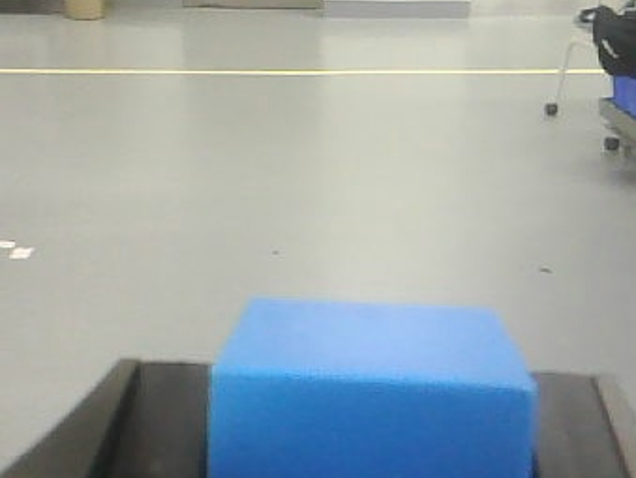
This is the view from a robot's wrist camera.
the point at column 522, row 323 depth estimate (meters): 2.1
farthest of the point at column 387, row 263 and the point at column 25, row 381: point at column 387, row 263
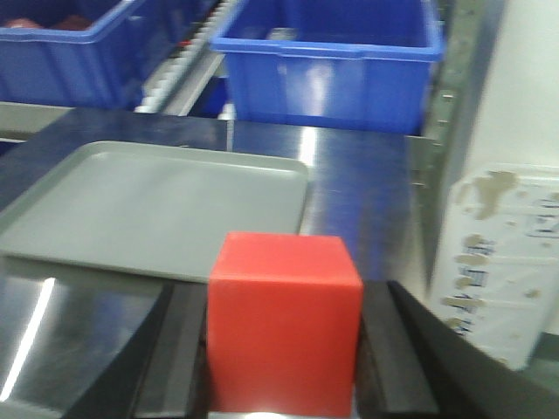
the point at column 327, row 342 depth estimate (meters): 0.1
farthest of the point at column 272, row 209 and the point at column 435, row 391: point at column 272, row 209
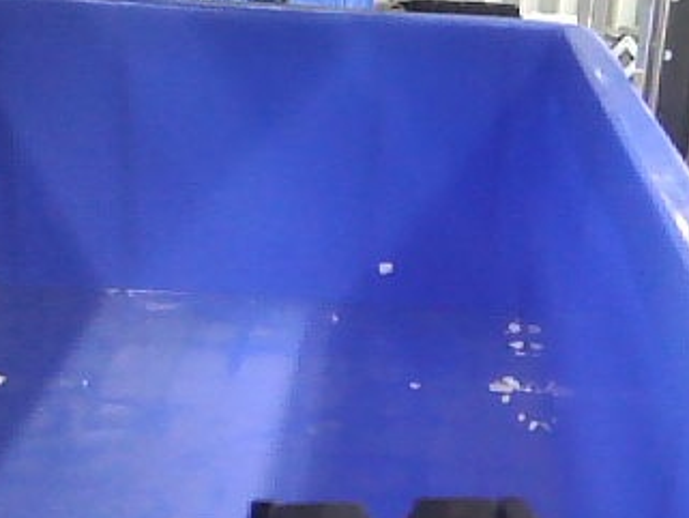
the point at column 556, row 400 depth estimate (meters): 0.5
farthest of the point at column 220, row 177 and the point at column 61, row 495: point at column 220, row 177
